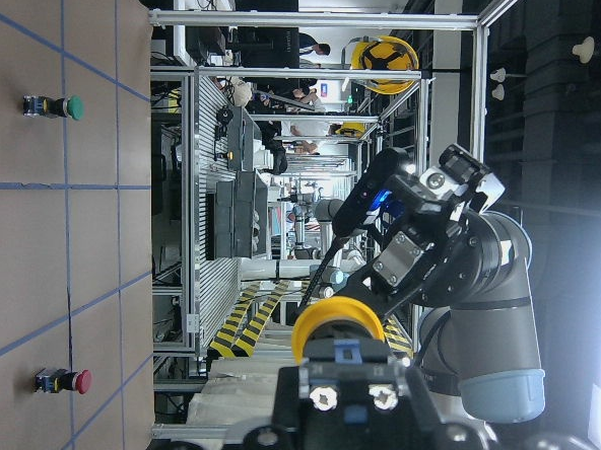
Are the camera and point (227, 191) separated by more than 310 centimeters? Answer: no
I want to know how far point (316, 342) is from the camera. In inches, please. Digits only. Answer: 6.0
